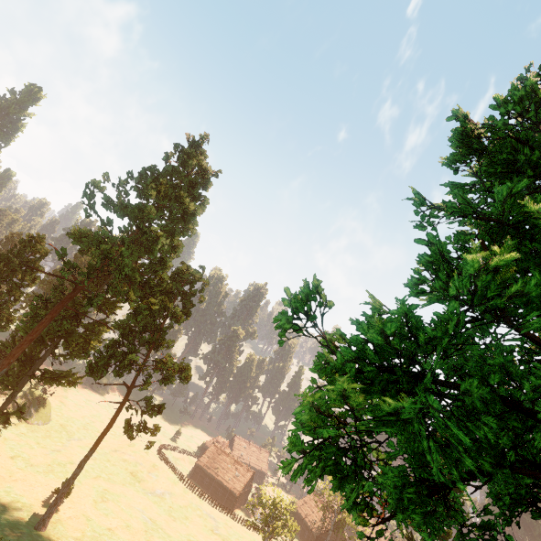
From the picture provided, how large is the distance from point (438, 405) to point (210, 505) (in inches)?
2826

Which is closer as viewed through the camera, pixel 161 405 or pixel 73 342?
pixel 161 405

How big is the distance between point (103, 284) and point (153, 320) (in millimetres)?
11758

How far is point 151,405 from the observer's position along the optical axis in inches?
1299

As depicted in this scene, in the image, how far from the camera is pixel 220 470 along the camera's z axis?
68.7m

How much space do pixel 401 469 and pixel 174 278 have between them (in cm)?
3500

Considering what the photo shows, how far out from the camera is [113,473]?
49.9m

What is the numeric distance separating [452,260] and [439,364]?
409 centimetres

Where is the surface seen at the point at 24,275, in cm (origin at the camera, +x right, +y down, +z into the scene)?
(-3199, 55, 3773)

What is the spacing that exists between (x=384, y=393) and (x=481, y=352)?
8.37 ft

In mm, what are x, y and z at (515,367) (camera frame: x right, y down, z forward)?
(2837, 1119, 3443)

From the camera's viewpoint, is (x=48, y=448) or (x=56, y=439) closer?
(x=48, y=448)

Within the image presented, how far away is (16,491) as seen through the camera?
3347 centimetres

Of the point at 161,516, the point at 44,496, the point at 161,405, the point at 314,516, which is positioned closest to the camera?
the point at 161,405

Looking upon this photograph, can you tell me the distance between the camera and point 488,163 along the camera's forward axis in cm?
707

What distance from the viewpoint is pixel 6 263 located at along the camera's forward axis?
36.8 m

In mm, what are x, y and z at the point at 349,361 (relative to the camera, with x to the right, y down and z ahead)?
(858, 989, 3239)

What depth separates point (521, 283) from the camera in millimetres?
2479

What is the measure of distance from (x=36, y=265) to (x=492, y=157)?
158 feet

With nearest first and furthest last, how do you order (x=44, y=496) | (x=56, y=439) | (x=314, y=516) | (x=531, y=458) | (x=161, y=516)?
(x=531, y=458), (x=44, y=496), (x=161, y=516), (x=56, y=439), (x=314, y=516)

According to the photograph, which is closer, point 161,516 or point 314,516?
point 161,516

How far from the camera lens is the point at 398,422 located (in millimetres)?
3070

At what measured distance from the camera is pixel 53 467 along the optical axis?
139 ft
